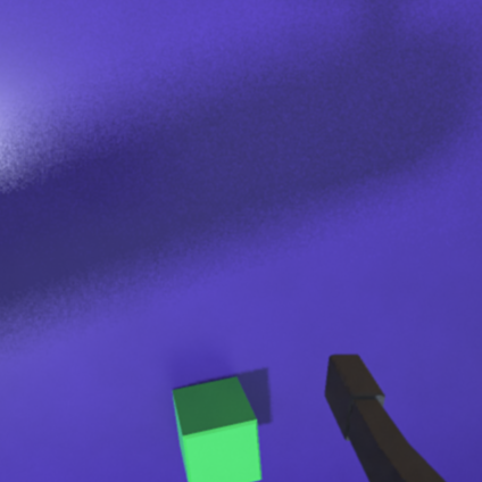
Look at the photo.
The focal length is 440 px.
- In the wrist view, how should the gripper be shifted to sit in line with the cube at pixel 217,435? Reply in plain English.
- 3.5 cm right and 12.2 cm down, roughly.
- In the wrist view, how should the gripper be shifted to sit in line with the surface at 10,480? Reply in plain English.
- 9.9 cm left and 17.9 cm down, roughly.
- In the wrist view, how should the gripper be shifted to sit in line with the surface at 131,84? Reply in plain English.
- 1.2 cm left and 7.1 cm up, roughly.
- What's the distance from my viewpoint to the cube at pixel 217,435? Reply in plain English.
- Its depth is about 25.7 cm.
